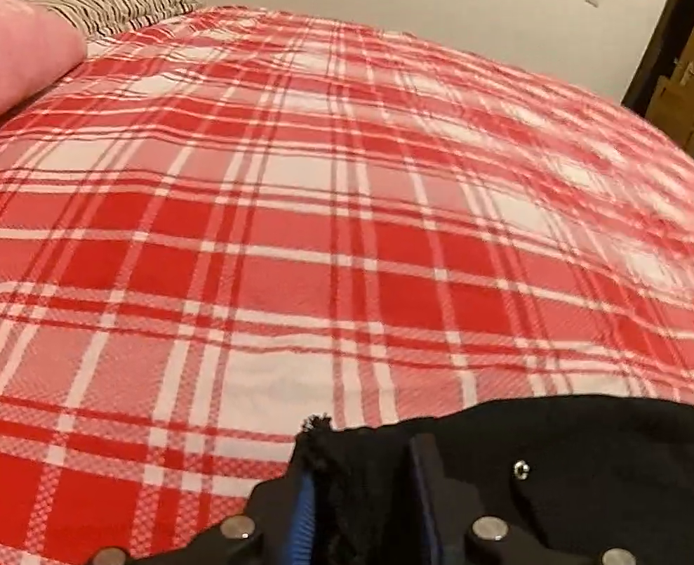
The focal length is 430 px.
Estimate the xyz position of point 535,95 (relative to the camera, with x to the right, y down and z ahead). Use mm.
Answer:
(386, -406, 782)

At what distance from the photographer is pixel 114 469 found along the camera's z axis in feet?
0.394

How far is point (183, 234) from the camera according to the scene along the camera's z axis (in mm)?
215

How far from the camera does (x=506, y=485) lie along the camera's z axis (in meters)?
0.138

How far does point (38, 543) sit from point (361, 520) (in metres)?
0.107

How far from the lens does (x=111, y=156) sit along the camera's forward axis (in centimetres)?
26.0

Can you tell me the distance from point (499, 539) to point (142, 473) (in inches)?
4.51

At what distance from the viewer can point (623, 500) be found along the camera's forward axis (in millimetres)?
137

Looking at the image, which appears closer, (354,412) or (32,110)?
(354,412)

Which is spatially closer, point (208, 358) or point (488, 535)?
point (488, 535)

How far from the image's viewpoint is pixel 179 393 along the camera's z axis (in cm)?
14.9

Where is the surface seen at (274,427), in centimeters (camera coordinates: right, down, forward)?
(-2.7, 5.2, 14.8)

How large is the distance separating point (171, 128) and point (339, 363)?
241 mm

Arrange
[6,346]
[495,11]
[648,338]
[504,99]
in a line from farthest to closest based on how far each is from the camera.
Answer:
1. [495,11]
2. [504,99]
3. [648,338]
4. [6,346]

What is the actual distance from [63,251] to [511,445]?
230 mm

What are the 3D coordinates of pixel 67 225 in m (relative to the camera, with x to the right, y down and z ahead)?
(-0.156, -0.037, 0.203)

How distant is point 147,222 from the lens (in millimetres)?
217

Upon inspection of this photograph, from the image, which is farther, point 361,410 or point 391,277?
point 391,277

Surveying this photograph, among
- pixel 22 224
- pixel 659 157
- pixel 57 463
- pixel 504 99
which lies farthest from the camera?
pixel 659 157

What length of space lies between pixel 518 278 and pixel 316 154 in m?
0.167

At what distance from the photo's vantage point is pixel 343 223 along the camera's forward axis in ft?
0.817

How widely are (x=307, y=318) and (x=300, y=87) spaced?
32.8cm

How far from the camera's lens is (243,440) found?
142 millimetres
